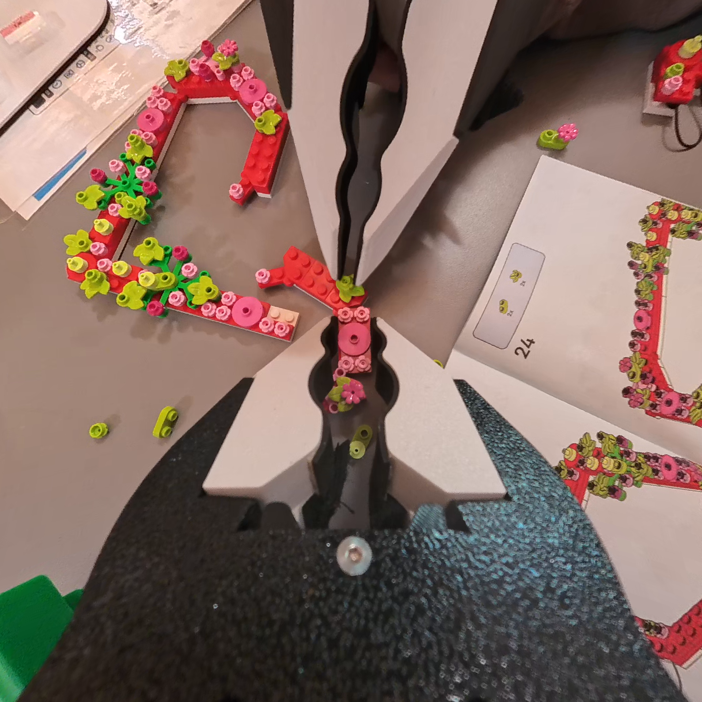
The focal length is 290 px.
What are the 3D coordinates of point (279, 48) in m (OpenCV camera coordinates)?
(-0.025, -0.103, 0.101)

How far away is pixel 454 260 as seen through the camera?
6.21 inches

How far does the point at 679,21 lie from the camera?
169 mm

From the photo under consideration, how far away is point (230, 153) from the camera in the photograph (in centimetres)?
17.8

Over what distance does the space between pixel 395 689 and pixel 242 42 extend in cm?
29.9

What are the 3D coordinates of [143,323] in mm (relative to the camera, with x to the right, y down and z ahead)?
(-115, -15, 163)

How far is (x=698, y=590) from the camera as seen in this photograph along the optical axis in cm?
12.1

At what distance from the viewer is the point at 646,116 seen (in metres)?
0.17

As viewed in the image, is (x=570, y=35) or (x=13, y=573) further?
(x=570, y=35)

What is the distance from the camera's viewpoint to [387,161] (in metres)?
0.11

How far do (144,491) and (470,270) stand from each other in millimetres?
160

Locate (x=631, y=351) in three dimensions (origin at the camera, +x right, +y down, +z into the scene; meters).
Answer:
(0.132, 0.000, 0.139)

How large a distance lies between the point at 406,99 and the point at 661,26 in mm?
201

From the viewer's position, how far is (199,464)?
68 mm

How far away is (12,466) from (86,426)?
4.3 centimetres

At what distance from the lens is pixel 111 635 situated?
41 millimetres

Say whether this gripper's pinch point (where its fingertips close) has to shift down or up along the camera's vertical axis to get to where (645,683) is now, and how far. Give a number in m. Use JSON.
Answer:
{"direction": "down", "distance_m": 0.061}

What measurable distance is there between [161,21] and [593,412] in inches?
13.89

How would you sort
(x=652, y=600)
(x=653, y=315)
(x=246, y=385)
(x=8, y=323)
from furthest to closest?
(x=8, y=323) > (x=653, y=315) > (x=652, y=600) > (x=246, y=385)

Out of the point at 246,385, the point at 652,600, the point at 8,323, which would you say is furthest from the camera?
the point at 8,323

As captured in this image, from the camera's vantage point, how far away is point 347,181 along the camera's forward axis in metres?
0.12

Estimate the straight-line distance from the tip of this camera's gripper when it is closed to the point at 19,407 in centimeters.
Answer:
18.5

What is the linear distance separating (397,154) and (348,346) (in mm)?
79

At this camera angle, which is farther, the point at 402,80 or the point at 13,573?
the point at 13,573

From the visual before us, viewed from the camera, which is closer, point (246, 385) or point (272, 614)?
point (272, 614)

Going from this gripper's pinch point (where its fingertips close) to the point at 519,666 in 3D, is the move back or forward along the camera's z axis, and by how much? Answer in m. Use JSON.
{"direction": "back", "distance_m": 0.113}

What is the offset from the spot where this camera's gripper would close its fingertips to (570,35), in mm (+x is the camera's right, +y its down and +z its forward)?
(126, -166, 17)
